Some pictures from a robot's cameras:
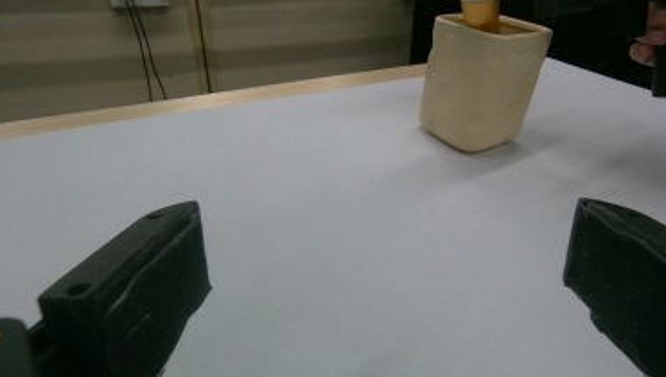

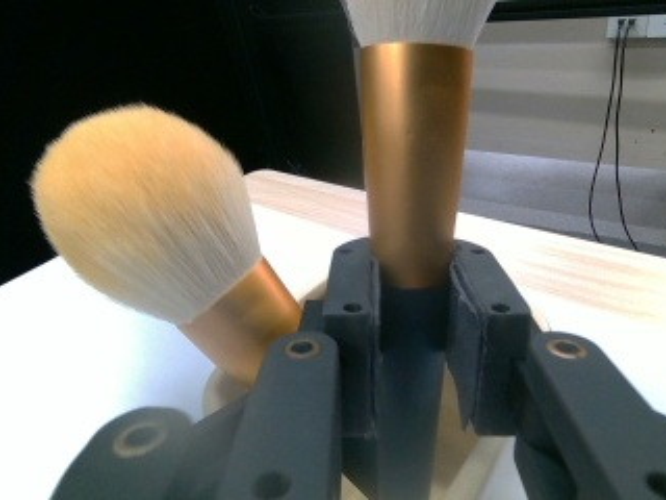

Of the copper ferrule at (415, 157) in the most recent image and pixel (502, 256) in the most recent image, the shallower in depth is the copper ferrule at (415, 157) in the most recent image.
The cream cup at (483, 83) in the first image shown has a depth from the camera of 32.0 cm.
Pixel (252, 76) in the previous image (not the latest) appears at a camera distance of 159.2 cm.
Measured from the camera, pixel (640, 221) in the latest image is 127.5 cm away.
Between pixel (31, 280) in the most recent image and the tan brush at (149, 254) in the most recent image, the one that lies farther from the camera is pixel (31, 280) in the most recent image.
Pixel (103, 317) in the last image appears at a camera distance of 36.0 cm.
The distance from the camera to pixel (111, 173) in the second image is 10.3 cm.
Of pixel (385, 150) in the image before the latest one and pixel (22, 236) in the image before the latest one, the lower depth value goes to pixel (22, 236) in the image before the latest one.
